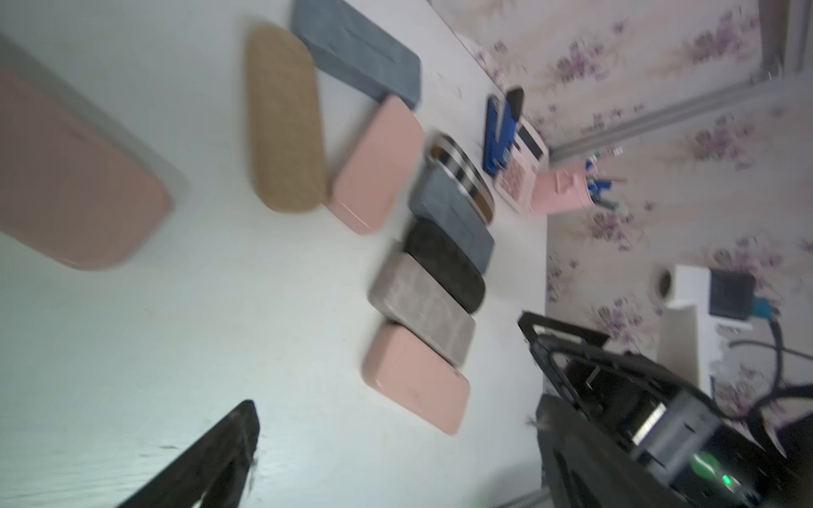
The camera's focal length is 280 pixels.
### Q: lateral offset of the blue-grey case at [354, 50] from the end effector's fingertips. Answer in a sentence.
I need to move sideways to line up with the blue-grey case at [354, 50], and the move is 2.1 inches left.

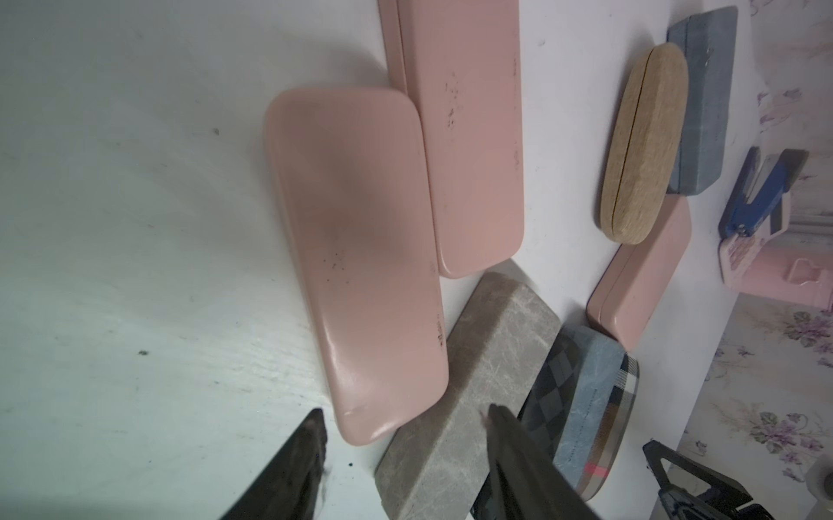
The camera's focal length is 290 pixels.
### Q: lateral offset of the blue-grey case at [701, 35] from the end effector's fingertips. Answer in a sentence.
I need to move sideways to line up with the blue-grey case at [701, 35], and the move is 10.4 inches right.

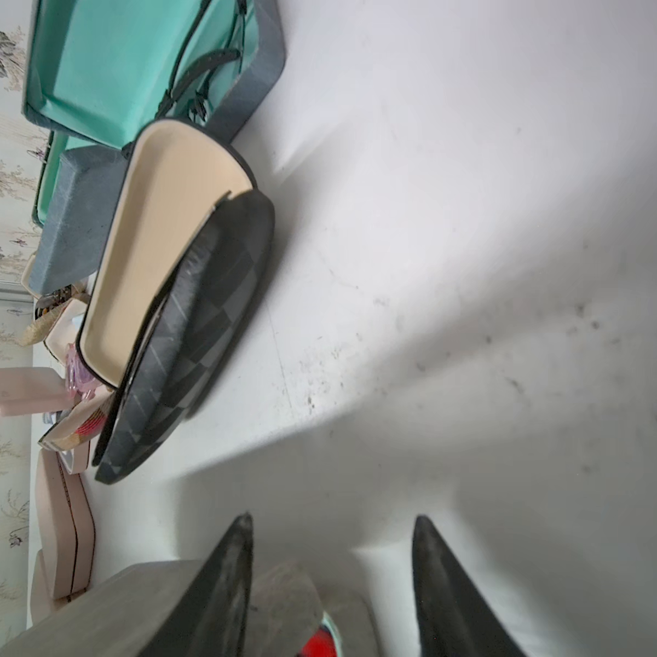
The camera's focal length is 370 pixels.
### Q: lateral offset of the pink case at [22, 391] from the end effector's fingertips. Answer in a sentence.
I need to move sideways to line up with the pink case at [22, 391], and the move is 12.1 inches left.

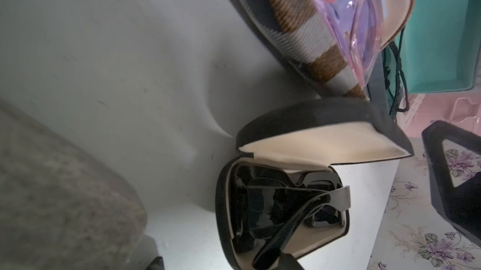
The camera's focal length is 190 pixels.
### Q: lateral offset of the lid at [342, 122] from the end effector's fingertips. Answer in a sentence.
I need to move sideways to line up with the lid at [342, 122], and the move is 1.7 inches right.

